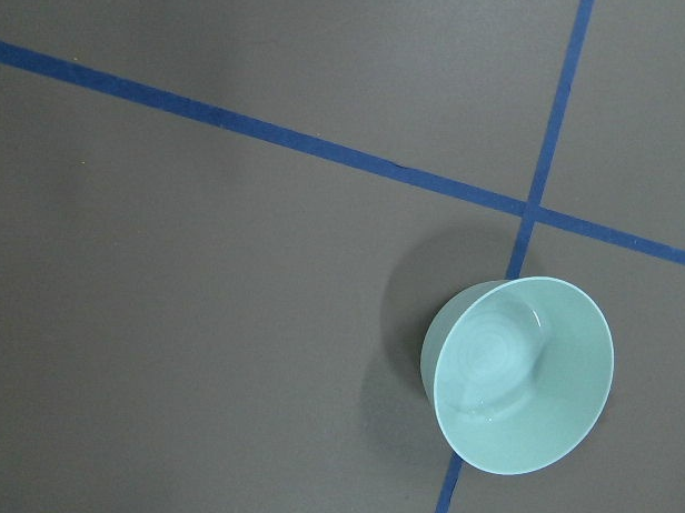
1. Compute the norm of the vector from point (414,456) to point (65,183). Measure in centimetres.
Around 26.3 cm
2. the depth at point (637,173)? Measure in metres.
Around 0.348 m
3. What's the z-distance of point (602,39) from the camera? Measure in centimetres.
Around 32.7 cm
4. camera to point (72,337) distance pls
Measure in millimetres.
Around 275 mm
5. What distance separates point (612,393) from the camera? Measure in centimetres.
Around 36.8 cm
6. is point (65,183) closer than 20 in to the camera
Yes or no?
Yes
